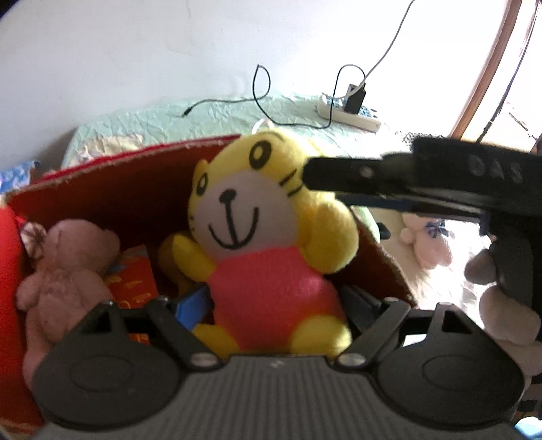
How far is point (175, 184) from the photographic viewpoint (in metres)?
0.210

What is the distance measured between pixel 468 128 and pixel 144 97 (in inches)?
61.07

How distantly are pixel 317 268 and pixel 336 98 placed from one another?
54.8cm

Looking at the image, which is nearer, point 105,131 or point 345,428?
point 345,428

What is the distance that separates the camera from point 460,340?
0.190ft

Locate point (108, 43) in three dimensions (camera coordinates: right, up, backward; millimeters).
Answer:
(-343, 366, -314)

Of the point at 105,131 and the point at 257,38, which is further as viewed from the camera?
the point at 257,38

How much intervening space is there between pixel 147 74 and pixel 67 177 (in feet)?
1.334

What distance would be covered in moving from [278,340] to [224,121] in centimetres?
46.1

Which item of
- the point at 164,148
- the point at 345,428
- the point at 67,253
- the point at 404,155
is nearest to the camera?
the point at 345,428

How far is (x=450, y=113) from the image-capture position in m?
0.985

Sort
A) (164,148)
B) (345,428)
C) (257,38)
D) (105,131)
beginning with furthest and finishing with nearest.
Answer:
(257,38), (105,131), (164,148), (345,428)

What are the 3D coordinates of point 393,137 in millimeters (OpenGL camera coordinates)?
(297, 230, -582)

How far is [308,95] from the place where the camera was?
639 millimetres

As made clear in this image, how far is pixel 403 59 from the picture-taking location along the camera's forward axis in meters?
0.645

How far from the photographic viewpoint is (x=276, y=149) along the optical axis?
14.9 centimetres

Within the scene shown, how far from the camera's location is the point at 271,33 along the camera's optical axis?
1.514 feet

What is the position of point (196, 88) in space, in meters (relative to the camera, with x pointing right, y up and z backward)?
(-0.191, 0.317, -0.501)

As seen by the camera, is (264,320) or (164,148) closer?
(264,320)

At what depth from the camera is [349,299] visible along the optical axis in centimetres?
12.8

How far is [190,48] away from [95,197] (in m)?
0.431

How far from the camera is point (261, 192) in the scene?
0.146 meters

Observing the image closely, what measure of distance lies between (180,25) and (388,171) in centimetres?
53.5
